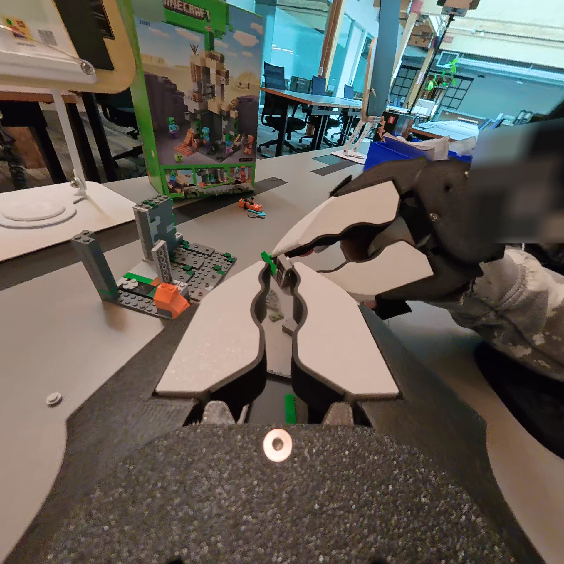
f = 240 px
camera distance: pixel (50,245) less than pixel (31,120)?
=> yes
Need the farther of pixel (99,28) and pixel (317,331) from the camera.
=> pixel (99,28)
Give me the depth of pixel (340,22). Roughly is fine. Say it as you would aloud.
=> four hundred seven centimetres
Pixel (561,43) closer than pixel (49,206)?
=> no
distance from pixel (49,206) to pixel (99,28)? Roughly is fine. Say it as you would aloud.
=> twenty-three centimetres
